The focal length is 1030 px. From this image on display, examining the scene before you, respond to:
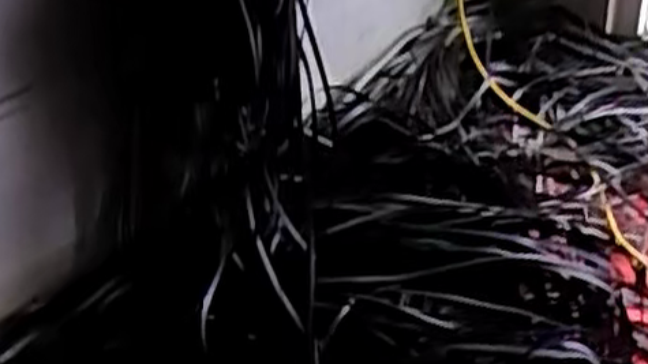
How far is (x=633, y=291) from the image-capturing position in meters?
1.462

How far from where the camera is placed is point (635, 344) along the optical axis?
1.392 m

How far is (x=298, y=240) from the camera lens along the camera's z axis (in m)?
1.325

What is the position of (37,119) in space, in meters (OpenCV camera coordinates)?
(-0.348, -0.075, 1.297)

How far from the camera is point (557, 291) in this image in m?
1.378

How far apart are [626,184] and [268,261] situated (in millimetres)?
793

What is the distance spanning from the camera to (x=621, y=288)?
4.666 feet

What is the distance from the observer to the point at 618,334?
138.4cm

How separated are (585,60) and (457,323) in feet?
4.027

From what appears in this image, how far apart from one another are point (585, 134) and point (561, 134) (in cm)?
5.4

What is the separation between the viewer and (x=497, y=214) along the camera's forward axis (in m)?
1.385

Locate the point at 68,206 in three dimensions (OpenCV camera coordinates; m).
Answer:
(-0.333, 0.034, 1.384)

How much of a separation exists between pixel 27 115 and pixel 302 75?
0.411 m

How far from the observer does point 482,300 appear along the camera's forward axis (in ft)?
4.390

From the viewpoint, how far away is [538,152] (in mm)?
1816

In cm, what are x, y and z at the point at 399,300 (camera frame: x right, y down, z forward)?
(9.7, 15.2, 130.7)
